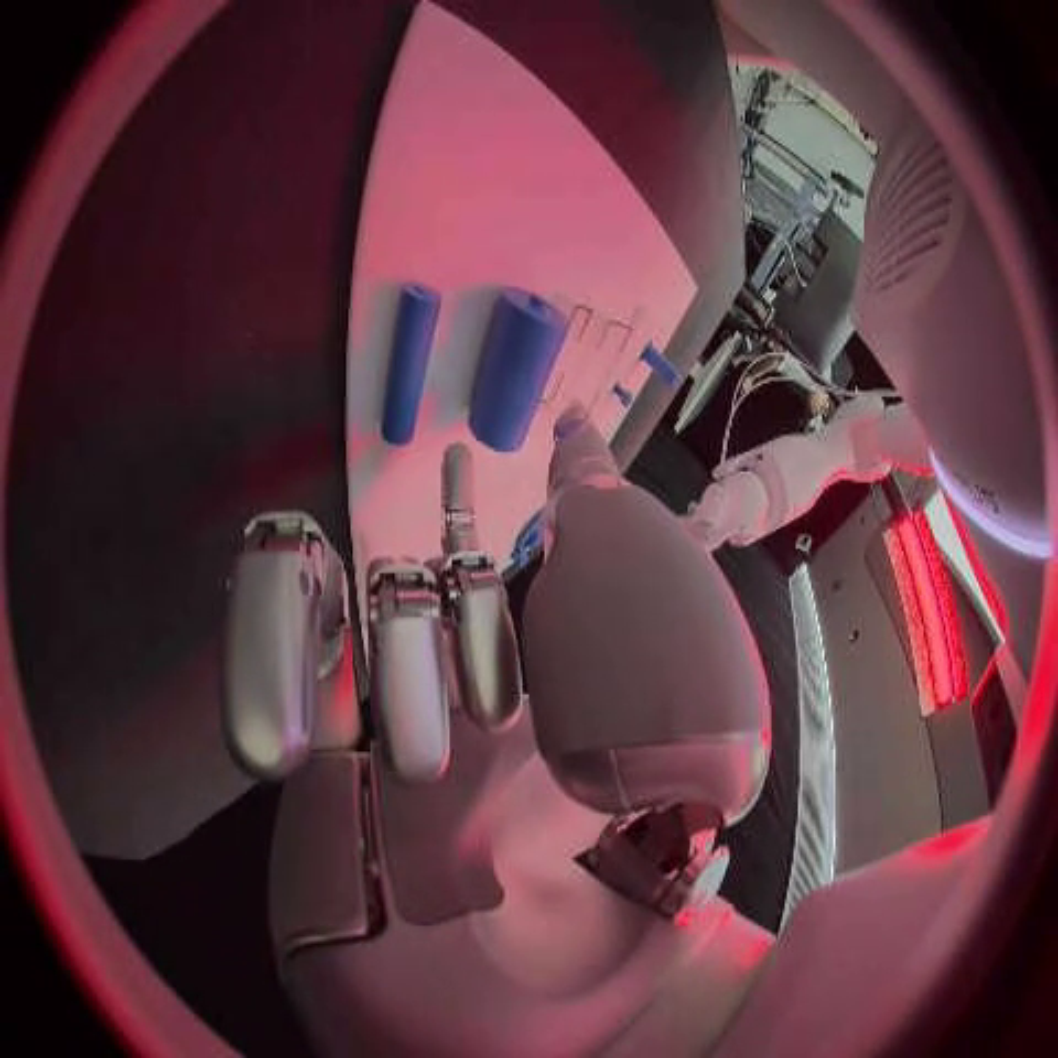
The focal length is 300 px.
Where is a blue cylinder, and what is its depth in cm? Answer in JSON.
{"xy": [523, 340], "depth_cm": 11.4}
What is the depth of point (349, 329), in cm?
8.2
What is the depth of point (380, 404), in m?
0.111
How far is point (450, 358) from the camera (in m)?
0.124
